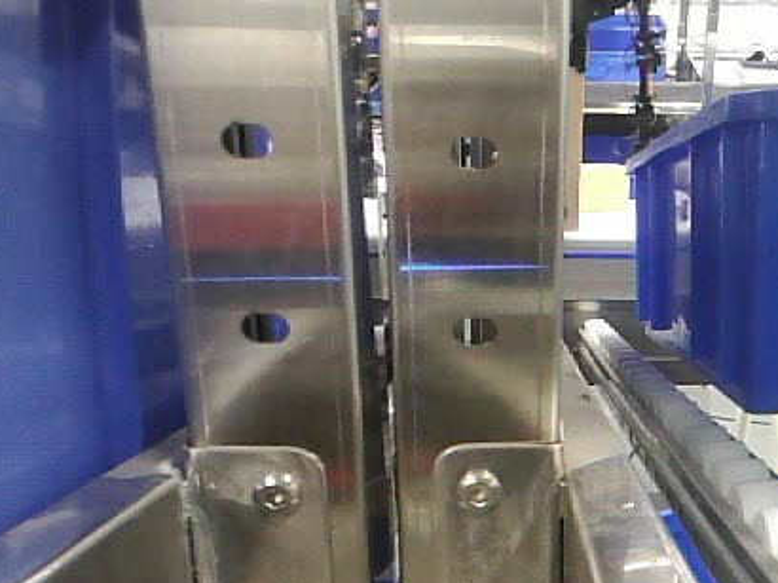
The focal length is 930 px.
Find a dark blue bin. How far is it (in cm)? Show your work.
Location: (720, 181)
Edges: (715, 383), (720, 100)
Size in pixels = √((720 − 715)² + (383 − 100)²) = 283 px
Actual size ≈ 17.7 cm
Distance = focal length × actual size ÷ size in pixels = 930 × 17.7 ÷ 283 = 58.2 cm
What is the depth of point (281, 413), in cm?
24.2
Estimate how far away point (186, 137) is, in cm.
24.5
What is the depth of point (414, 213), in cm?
23.5
